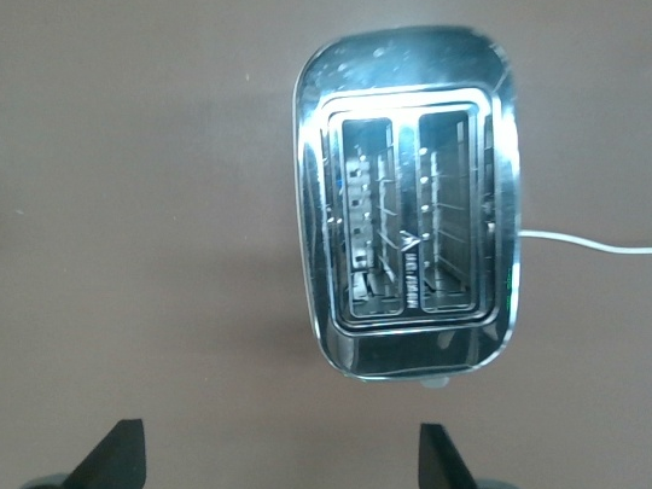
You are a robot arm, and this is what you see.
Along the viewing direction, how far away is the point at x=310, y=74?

32.0 centimeters.

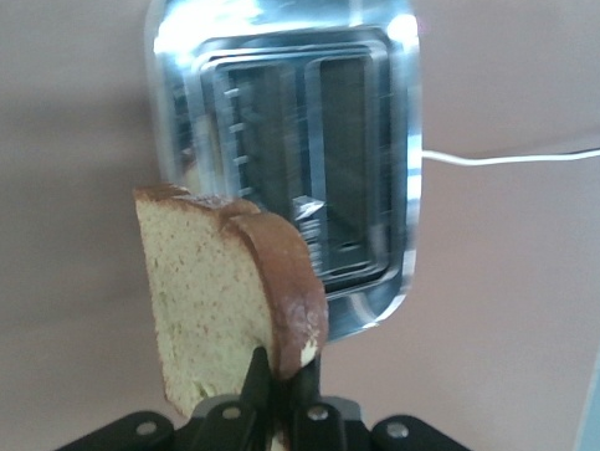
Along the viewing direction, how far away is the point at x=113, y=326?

47.8 centimeters.

